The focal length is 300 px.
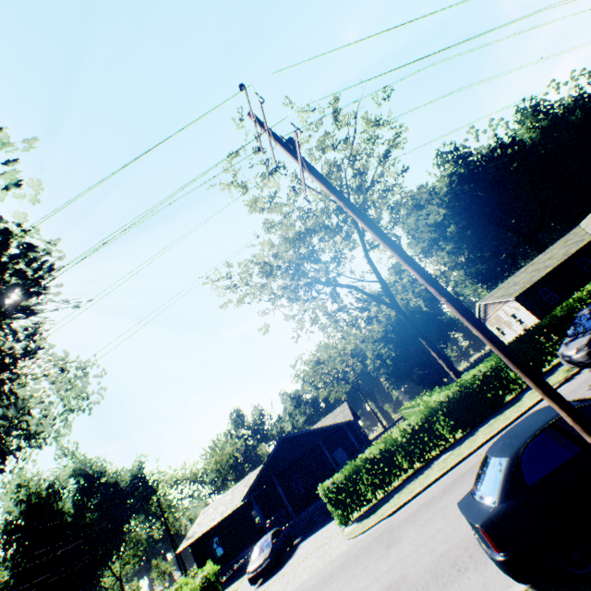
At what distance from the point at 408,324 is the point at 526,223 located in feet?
179

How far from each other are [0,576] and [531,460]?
95.0 meters

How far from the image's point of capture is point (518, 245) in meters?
62.4

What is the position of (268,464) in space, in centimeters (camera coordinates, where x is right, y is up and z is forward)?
(-238, -1480, 2581)

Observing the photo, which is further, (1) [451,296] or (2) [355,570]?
(2) [355,570]

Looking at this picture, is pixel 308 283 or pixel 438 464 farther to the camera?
pixel 308 283

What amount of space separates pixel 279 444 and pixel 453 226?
48.1 meters

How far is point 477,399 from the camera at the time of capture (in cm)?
1636

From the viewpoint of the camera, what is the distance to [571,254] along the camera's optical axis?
95.3 ft

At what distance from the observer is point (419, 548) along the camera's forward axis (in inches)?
323

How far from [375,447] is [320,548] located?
18.6 feet

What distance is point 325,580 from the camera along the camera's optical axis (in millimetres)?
10852

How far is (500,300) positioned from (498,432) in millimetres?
23239

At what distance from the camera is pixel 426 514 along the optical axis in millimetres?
10031

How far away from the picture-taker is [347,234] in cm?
2180

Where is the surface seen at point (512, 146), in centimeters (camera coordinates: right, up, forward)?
(3696, 2534, 5022)

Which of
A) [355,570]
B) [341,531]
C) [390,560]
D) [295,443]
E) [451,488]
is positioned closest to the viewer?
[390,560]

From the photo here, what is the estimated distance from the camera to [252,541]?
28.3m

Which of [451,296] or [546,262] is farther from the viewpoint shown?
[546,262]

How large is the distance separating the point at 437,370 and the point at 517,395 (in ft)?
140

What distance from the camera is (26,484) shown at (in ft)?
184

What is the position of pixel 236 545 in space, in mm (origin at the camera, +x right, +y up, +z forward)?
(-5671, -24157, 28578)

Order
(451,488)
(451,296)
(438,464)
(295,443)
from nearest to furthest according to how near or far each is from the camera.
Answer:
(451,296) → (451,488) → (438,464) → (295,443)
